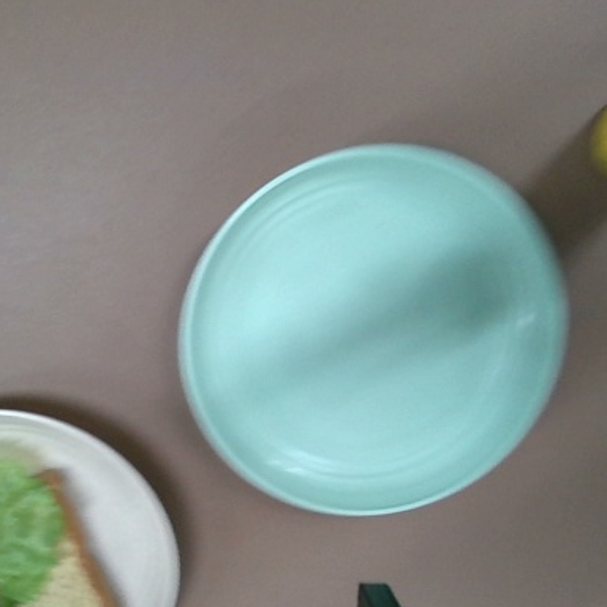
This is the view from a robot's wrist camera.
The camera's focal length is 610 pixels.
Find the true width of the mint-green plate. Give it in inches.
7.8 inches
